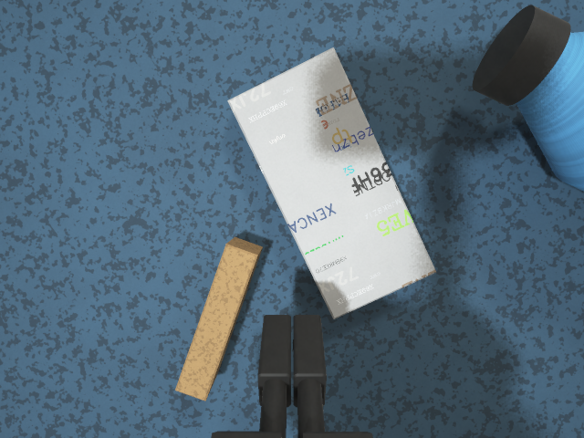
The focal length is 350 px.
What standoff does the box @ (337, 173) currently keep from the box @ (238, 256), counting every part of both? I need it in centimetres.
~1.6 centimetres.

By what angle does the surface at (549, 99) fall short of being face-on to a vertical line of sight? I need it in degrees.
~61 deg.

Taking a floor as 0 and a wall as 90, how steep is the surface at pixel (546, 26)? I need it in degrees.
~18 deg.

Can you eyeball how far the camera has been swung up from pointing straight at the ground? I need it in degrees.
~5 deg.

